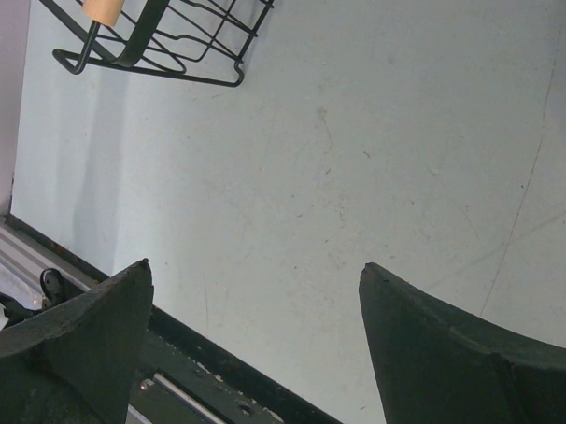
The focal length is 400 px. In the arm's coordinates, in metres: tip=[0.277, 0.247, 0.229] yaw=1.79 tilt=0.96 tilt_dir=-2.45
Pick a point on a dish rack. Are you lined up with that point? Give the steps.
Dish rack: at (188, 36)
Going straight down, the gripper lands at: (403, 227)
Gap right in the picture ≈ -0.229 m
Gap up in the picture ≈ 0.197 m
Picture right, in the arm's axes = (cos(yaw), sin(yaw)) = (cos(1.79), sin(1.79)) = (-0.217, 0.976)
Picture up, in the arm's axes = (-sin(yaw), cos(yaw)) = (-0.976, -0.217)
Move = gap right * picture right + gap up * picture up = -0.229 * (-0.217, 0.976) + 0.197 * (-0.976, -0.217) = (-0.143, -0.266) m
Target = tip + move = (0.277, 0.247) + (-0.143, -0.266) = (0.134, -0.019) m
Length of the move = sqrt((-0.143)^2 + (-0.266)^2) = 0.302 m
Lined up (within 0.02 m)? 0.302 >= 0.02, so no
